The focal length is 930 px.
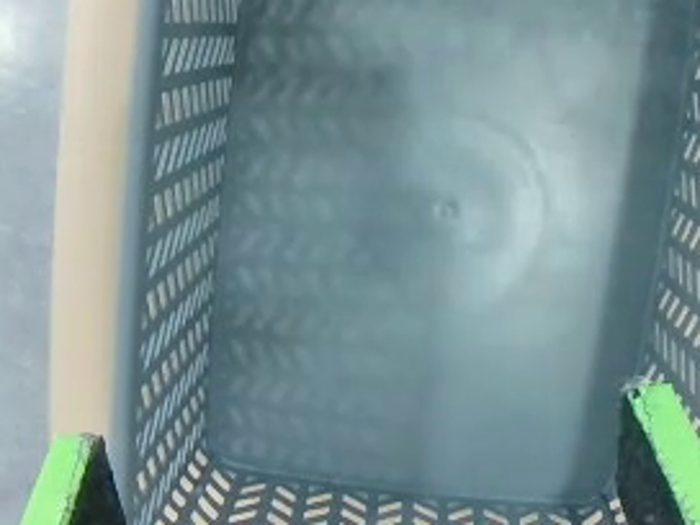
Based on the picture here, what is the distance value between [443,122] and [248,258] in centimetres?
10.8

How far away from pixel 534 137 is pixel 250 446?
19.9 cm

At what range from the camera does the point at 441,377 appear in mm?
431

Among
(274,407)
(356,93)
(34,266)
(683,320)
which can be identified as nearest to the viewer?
(683,320)

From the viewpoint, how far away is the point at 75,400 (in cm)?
45.4

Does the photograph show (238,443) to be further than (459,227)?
Yes

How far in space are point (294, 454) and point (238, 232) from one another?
112 millimetres

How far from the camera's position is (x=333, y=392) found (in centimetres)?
43.6

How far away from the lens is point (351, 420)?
0.44 m

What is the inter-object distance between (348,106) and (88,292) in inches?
6.10

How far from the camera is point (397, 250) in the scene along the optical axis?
1.367 ft

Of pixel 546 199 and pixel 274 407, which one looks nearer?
pixel 546 199

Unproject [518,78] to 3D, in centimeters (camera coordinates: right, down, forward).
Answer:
(7.3, -7.9, 39.3)

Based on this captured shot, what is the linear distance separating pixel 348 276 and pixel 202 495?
122 mm

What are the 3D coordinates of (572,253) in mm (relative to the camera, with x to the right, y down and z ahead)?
(100, -3, 413)

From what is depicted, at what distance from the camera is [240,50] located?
1.308ft

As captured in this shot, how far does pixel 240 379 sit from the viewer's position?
43.8cm

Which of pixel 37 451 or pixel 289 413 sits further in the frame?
pixel 37 451

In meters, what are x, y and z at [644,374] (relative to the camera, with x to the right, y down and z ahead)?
(0.136, 0.054, 0.418)

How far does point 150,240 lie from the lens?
311 millimetres

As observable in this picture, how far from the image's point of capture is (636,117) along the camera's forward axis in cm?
39.4

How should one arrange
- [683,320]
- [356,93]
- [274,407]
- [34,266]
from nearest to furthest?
[683,320]
[356,93]
[274,407]
[34,266]

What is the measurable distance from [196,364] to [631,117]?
0.22 metres
